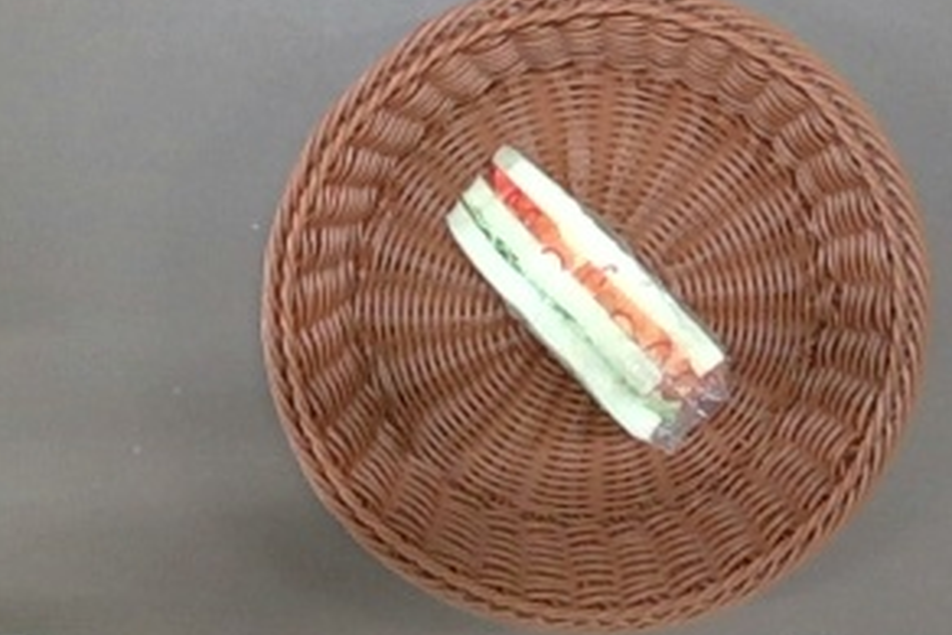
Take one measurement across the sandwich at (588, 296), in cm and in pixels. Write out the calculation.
Real span ≈ 4.9 cm
Opposite edges: (546, 339), (631, 254)
Apparent span = √((631 − 546)² + (339 − 254)²) = 120 px
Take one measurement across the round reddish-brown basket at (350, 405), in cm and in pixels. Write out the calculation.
Real span ≈ 29.2 cm
Opposite edges: (262, 304), (927, 304)
Apparent span = 927 − 262 = 665 px
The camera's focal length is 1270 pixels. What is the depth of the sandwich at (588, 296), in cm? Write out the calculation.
Distance = focal length × real span ÷ apparent span = 1270 × 4.9 ÷ 120 = 51.9 cm
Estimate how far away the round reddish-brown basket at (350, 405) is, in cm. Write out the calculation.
Distance = focal length × real span ÷ apparent span = 1270 × 29.2 ÷ 665 = 55.8 cm
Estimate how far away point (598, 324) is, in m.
0.51
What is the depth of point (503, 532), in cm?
60.2
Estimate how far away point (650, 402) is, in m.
0.49
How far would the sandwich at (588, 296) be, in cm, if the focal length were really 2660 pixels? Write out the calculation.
Distance = focal length × real span ÷ apparent span = 2660 × 4.9 ÷ 120 = 108.6 cm
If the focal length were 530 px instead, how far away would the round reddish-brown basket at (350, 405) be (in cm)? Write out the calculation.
Distance = focal length × real span ÷ apparent span = 530 × 29.2 ÷ 665 = 23.3 cm
